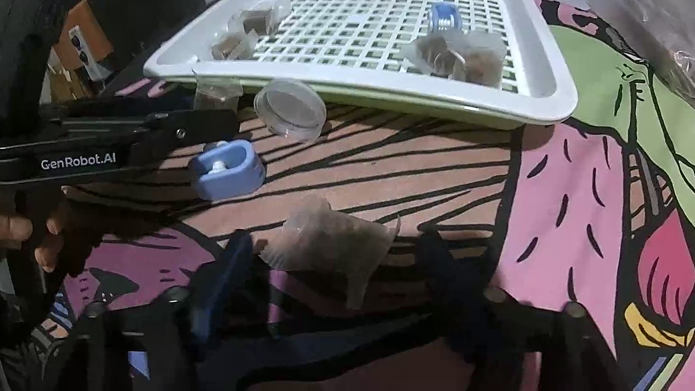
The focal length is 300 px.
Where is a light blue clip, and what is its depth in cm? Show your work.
Pixel: (242, 175)
Endpoints: (218, 146), (235, 196)
Size in the image = sqrt((235 - 218)^2 + (196 - 146)^2) = 53 px
True size: about 2.8 cm
Depth = focal length * true size / size in the image = 300 * 2.8 / 53 = 15.8 cm
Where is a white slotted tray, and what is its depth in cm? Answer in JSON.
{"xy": [356, 10], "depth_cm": 26.1}
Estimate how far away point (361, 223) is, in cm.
13.6
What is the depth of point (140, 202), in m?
0.165
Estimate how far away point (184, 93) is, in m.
0.237
